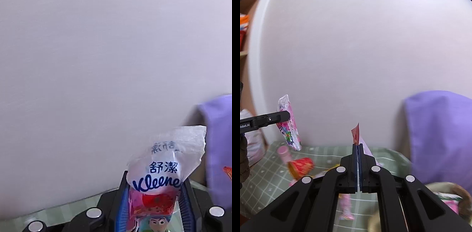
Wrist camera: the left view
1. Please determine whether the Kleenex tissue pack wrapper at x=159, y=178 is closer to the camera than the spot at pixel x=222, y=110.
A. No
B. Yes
B
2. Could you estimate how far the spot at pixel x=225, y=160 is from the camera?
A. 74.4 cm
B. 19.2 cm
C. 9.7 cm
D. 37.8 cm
D
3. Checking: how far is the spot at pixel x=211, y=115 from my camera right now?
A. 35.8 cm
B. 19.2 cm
A
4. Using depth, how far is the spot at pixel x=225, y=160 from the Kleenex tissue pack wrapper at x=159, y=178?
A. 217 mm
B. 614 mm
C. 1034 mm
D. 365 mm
D
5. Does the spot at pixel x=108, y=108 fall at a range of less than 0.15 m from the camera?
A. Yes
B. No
B
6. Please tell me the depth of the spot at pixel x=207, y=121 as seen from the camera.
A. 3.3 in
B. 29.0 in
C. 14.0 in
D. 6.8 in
C
